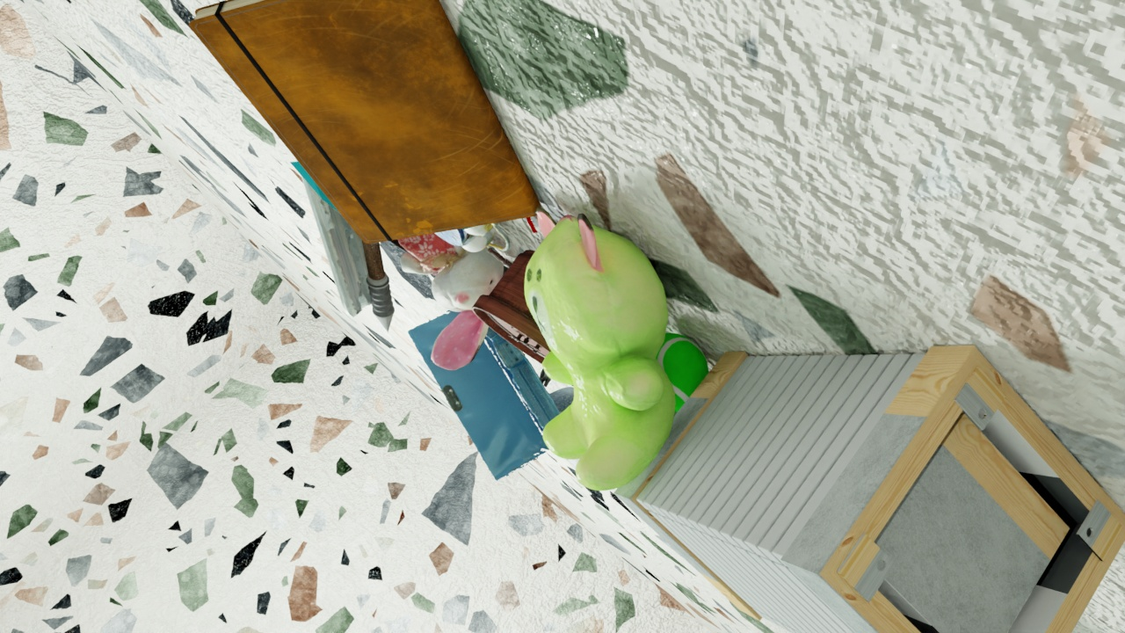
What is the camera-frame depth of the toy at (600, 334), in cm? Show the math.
Edge pixels: (582, 214), (618, 488)
Real size across the view ≈ 20.5 cm
Size in pixels = √((618 - 582)² + (488 - 214)²) = 276 px
Focal length ≈ 810 px
Depth = focal length · real size / size in pixels = 810 · 20.5 / 276 = 60.2 cm
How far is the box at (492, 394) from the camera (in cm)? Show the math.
Edge pixels: (447, 312), (534, 459)
Real size across the view ≈ 20.9 cm
Size in pixels = √((534 - 447)² + (459 - 312)²) = 171 px
Depth = focal length · real size / size in pixels = 810 · 20.9 / 171 = 99.0 cm
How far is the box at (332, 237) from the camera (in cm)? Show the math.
Edge pixels: (300, 164), (354, 316)
Real size across the view ≈ 17.1 cm
Size in pixels = √((354 - 300)² + (316 - 164)²) = 161 px
Depth = focal length · real size / size in pixels = 810 · 17.1 / 161 = 86.0 cm
